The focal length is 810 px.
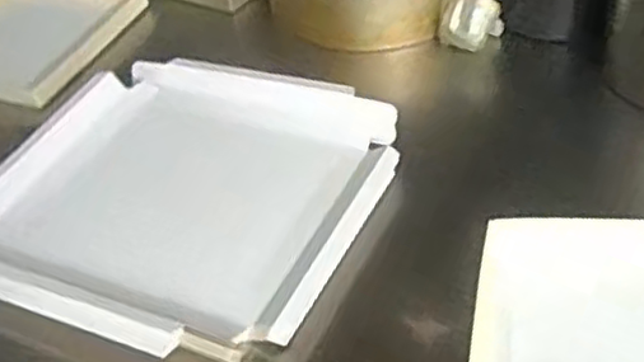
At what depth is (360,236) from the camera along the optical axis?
0.688 meters

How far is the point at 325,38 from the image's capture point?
89.7cm

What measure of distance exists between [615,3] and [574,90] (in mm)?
112

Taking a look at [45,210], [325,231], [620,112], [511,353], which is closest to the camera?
[511,353]

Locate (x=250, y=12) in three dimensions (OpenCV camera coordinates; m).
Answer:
(-0.085, -0.201, 0.974)

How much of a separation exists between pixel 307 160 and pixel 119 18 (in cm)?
35.1

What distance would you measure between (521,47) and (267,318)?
45.3 centimetres

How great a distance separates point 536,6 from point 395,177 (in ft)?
0.937

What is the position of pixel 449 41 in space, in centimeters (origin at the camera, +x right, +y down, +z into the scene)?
(13.4, -14.7, 85.9)

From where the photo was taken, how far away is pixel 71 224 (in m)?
0.738

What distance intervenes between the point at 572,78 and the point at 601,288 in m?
0.324

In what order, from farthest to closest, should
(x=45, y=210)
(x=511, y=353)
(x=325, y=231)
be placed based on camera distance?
(x=45, y=210) → (x=325, y=231) → (x=511, y=353)

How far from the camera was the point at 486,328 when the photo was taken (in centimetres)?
56.5

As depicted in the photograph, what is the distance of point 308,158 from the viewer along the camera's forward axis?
0.754 m

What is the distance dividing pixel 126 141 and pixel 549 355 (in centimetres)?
44.9

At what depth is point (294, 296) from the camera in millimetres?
608

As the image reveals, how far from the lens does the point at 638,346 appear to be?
56.6 centimetres

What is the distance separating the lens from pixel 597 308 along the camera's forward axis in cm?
58.4

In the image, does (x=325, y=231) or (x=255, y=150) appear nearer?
(x=325, y=231)

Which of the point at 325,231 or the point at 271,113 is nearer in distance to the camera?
the point at 325,231

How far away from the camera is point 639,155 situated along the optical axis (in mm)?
835

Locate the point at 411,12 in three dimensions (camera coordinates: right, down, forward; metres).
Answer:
(0.095, -0.180, 0.870)

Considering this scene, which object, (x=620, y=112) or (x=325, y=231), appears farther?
(x=620, y=112)
